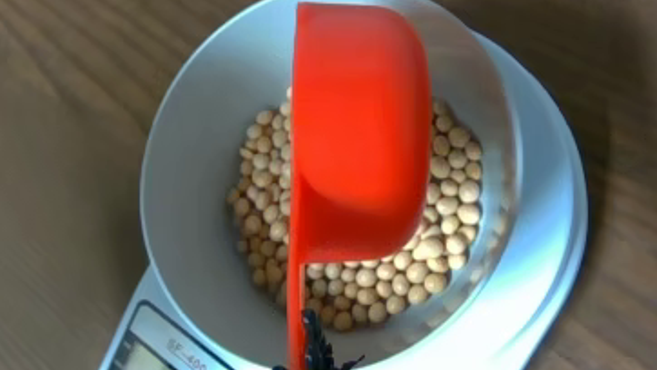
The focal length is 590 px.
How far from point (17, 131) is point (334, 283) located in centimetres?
23.6

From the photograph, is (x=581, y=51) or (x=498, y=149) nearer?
(x=498, y=149)

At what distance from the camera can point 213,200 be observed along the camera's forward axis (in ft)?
0.705

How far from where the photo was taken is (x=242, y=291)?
8.06 inches

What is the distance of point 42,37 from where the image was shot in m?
0.342

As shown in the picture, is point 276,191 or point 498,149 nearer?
point 498,149

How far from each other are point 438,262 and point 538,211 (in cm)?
3.6

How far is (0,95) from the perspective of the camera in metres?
0.345

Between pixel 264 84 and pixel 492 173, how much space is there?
86 mm

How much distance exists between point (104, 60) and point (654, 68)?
264 mm

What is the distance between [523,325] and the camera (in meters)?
0.193

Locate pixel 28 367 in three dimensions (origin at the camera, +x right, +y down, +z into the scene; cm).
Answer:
(-16.1, 9.7, 29.9)

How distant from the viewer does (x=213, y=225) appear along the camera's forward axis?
212 millimetres

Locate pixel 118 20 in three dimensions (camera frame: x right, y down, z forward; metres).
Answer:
(-0.117, -0.091, 0.324)

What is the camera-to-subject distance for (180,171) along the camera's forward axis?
0.205 metres

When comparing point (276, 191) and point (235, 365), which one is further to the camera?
point (235, 365)

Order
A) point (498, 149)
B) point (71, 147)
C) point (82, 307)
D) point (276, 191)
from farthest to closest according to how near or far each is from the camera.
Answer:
point (71, 147) > point (82, 307) > point (276, 191) > point (498, 149)

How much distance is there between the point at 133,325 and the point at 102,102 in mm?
129

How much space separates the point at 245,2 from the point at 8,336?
22.0cm

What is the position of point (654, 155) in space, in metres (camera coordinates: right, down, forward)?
(0.118, -0.011, 0.222)

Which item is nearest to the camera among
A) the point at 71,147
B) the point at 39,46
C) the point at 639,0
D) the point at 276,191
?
the point at 276,191

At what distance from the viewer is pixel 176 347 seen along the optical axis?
0.248 meters

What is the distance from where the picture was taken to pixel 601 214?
223 mm
